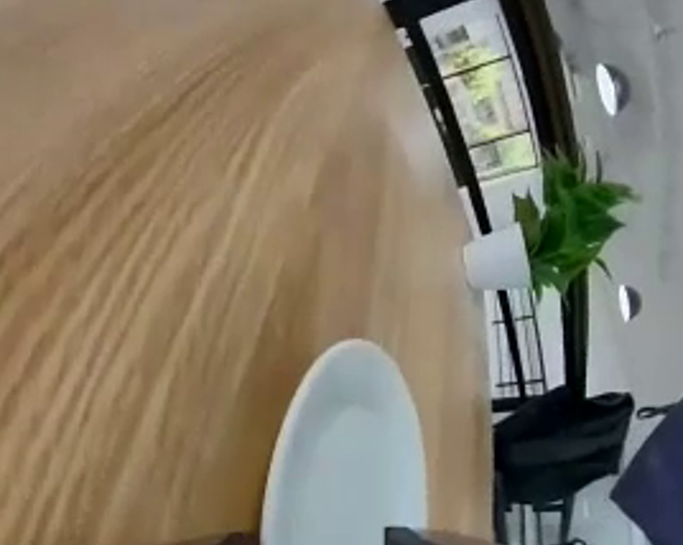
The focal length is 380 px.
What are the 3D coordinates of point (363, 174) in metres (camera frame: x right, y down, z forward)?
(0.014, -0.065, 0.257)

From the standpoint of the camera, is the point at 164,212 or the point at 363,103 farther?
the point at 363,103

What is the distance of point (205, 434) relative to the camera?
90mm

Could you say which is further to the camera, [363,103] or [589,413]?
[589,413]

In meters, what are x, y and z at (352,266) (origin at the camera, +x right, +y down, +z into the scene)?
(0.006, -0.004, 0.206)

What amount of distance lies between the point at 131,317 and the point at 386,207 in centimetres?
22.7

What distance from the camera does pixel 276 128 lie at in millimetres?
166

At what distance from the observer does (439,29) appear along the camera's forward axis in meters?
5.483

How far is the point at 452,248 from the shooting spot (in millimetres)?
529

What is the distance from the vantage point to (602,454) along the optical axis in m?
1.133

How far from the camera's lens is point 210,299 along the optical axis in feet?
0.350

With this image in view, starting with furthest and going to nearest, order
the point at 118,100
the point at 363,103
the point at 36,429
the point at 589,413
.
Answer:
the point at 589,413, the point at 363,103, the point at 118,100, the point at 36,429

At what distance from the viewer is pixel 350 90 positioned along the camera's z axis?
0.281m

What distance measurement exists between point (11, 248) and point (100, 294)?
21mm

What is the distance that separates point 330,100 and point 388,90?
0.201 m

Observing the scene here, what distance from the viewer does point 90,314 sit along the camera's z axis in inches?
2.84

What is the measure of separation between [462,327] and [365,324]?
30.7 cm

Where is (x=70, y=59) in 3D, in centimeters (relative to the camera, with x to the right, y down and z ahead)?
(-6.6, -5.7, 8.1)

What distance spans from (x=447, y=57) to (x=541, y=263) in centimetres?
607.4

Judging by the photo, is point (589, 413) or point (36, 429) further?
point (589, 413)

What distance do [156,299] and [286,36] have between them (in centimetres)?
17.9

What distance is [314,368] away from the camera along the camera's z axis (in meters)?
0.138

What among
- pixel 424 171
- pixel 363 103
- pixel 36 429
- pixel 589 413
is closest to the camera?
pixel 36 429
